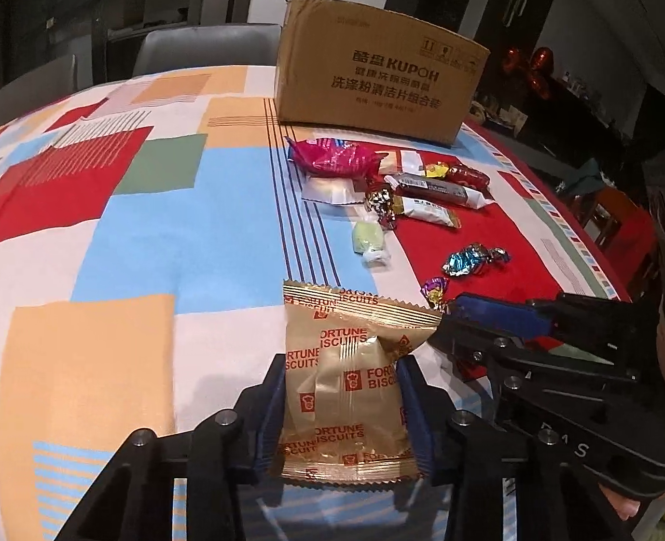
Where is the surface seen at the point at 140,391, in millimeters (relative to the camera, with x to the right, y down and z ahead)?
(-86, 52, 104)

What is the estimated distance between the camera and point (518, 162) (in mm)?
408

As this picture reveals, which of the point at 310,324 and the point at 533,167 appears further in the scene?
the point at 533,167

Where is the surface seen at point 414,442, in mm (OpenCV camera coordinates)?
(25, 54, 79)

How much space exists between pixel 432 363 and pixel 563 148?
363.6 cm

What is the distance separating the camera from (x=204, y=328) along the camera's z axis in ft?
0.434

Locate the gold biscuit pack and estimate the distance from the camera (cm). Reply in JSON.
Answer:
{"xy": [348, 369], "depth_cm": 9.9}

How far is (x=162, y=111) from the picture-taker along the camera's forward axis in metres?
0.301

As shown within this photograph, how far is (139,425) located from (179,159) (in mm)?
216

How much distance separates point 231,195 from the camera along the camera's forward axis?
0.202 m

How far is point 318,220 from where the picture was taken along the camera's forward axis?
19.9cm

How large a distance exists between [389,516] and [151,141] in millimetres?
349

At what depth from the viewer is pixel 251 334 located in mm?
135

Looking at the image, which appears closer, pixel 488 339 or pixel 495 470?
pixel 495 470

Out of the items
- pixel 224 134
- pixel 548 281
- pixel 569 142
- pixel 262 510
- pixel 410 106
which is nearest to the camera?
pixel 262 510

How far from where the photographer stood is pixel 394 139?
0.331 metres

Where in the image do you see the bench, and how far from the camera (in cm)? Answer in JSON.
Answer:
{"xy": [106, 229], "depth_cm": 15.9}

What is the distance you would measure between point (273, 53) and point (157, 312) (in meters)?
0.673

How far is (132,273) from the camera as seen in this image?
0.467 feet
